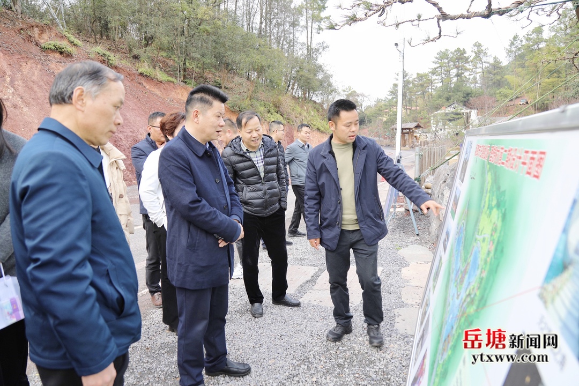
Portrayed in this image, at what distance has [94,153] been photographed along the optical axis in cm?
139

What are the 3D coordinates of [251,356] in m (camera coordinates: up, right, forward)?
(-1.27, -0.29, 2.73)

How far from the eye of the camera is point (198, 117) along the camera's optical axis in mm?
2244

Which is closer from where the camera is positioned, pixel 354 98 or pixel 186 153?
pixel 186 153

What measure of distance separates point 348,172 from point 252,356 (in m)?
1.62

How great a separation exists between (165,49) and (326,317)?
18.7 meters

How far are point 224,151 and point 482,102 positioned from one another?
3229 cm

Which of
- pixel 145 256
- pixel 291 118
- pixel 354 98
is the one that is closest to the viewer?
pixel 145 256

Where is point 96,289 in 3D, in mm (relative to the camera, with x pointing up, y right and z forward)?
(-356, -716, 1303)

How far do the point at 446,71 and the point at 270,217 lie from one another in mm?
56118

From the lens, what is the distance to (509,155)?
1.02m

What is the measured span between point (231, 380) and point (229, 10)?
23.3m

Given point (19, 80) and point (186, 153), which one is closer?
point (186, 153)

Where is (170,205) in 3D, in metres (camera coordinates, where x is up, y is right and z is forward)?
(-0.08, -0.75, 2.20)

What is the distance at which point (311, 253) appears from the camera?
5305 mm

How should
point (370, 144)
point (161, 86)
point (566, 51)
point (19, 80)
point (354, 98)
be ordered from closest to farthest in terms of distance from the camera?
1. point (370, 144)
2. point (566, 51)
3. point (19, 80)
4. point (161, 86)
5. point (354, 98)

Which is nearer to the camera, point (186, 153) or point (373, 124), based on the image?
point (186, 153)

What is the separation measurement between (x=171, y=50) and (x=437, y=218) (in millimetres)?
17325

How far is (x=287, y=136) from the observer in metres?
24.0

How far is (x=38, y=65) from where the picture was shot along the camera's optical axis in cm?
1243

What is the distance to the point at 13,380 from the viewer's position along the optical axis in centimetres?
174

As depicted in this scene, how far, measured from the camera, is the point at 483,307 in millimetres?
914

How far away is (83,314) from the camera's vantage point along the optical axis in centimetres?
116
